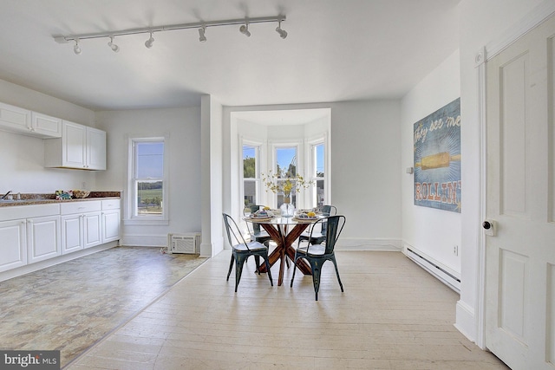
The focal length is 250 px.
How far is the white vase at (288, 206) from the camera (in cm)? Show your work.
Edge pixels: (287, 197), (287, 217)
Real size: about 28.6 cm
Apparent size = 217 - 197 = 20 px
Distance from the camera = focal length * real size / apparent size = 250 * 28.6 / 20 = 357.5 cm
